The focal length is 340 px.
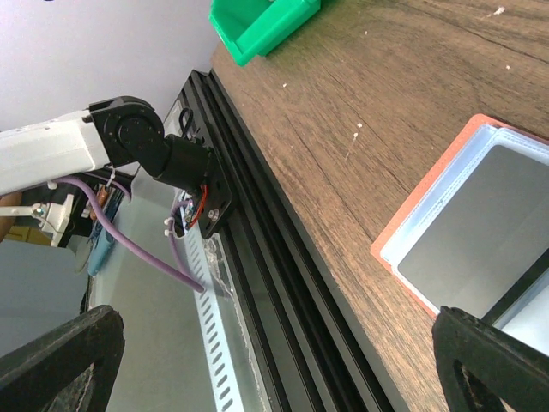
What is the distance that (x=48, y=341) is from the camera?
0.07 metres

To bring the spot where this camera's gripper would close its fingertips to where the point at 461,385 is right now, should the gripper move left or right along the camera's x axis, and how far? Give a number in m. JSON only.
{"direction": "right", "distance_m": 0.045}

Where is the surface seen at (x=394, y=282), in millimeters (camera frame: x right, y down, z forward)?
(76, 48, 208)

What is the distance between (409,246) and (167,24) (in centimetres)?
59.2

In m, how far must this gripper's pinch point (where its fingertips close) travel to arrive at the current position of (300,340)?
0.17

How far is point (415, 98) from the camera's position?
23.4 centimetres

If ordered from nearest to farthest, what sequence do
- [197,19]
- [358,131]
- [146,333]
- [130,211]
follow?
[358,131], [146,333], [197,19], [130,211]

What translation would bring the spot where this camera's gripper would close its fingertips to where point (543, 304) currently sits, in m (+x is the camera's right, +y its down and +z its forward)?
(0.113, 0.007, 0.045)

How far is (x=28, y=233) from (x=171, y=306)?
339.8cm

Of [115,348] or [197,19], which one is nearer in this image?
[115,348]

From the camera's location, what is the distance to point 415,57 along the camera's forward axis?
0.24m

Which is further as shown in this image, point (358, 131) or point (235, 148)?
point (235, 148)

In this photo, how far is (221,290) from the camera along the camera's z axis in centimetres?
35.0

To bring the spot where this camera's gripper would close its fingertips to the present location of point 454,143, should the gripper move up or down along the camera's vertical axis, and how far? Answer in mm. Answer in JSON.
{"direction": "up", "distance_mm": 71}

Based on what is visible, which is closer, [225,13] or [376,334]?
[376,334]

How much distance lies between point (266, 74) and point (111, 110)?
0.608 ft

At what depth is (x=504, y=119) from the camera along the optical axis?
0.18 meters

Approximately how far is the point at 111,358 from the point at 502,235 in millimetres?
171

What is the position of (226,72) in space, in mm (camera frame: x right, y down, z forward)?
(-71, -207, 517)

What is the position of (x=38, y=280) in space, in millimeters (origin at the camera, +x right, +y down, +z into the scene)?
(-2109, 668, 2976)

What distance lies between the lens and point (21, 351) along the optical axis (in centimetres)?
6.8

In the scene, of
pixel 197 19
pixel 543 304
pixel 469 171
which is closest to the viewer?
pixel 543 304

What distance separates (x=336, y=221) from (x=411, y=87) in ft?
0.36

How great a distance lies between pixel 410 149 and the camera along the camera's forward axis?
0.741ft

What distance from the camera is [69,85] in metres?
0.61

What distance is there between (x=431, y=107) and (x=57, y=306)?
3.54 meters

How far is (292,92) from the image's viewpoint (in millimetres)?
358
